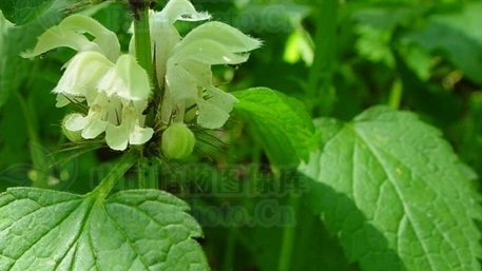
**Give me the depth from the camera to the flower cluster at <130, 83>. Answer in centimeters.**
19 cm

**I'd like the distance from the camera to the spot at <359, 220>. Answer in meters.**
0.23 m

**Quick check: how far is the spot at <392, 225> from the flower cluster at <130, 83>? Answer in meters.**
0.08 m

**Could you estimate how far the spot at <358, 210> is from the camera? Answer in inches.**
9 in

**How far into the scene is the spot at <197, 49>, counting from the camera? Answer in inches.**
8 in

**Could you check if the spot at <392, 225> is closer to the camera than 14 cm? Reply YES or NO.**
NO

